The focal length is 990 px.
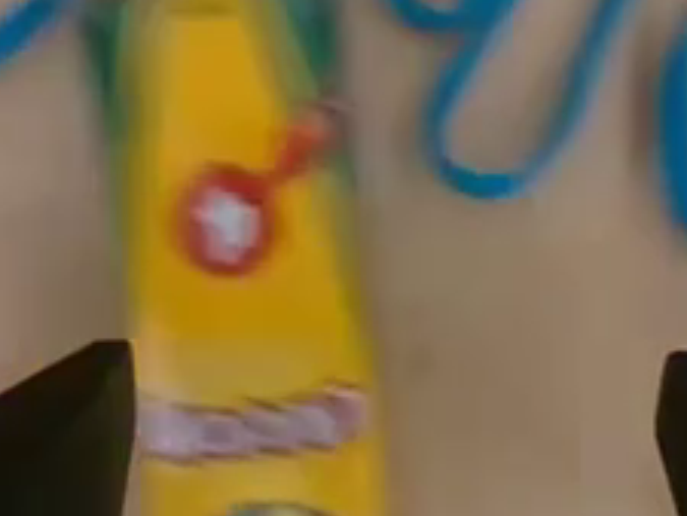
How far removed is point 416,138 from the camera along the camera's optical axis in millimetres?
142

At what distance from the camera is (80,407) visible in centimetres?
8.8

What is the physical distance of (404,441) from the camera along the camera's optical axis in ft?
0.473

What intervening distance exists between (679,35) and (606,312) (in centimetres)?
4.2

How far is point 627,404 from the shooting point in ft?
0.482

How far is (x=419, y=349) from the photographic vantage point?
5.65 inches

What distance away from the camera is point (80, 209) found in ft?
0.452

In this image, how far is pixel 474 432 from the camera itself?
0.145 metres

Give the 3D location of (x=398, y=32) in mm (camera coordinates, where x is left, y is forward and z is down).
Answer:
(-8, 140, -32)

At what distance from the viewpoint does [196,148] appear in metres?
0.121

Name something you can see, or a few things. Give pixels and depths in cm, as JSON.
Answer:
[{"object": "yellow packet", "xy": [239, 343], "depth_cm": 12.3}]

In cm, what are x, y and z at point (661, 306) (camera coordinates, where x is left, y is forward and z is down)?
(-4.6, 14.7, 0.7)

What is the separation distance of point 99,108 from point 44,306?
0.029 m

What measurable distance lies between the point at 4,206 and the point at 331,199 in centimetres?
4.7

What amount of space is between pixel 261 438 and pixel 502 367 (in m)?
0.040
